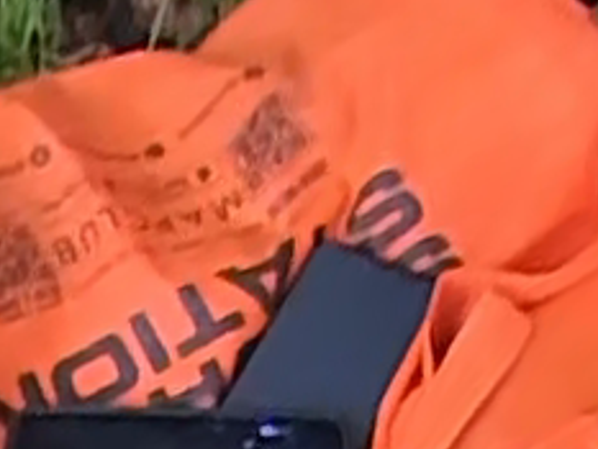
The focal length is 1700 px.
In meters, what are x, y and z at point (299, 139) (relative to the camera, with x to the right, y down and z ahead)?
(0.000, -0.038, 0.783)

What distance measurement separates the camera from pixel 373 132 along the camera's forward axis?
0.774m

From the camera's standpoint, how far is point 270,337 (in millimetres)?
741

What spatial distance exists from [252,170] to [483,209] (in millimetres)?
107

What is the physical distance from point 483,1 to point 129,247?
7.68 inches

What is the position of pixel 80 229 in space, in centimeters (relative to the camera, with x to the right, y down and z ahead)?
(-9.9, 0.2, 76.8)

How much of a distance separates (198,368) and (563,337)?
152 mm

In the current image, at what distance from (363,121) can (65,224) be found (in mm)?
142

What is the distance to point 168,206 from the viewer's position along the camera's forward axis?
2.571 ft

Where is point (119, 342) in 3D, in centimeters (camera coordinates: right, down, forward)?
(-7.8, 5.1, 73.8)

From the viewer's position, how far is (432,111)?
30.12 inches

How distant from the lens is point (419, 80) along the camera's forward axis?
76.5 cm

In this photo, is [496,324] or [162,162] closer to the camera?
[496,324]

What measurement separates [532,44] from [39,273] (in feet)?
0.805

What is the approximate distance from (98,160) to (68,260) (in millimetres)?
55

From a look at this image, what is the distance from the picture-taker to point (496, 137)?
0.767 meters

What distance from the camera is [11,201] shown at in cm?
76.7

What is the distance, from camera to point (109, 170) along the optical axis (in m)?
0.789

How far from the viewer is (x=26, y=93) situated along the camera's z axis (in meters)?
0.793

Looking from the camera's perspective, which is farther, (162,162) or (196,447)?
(162,162)
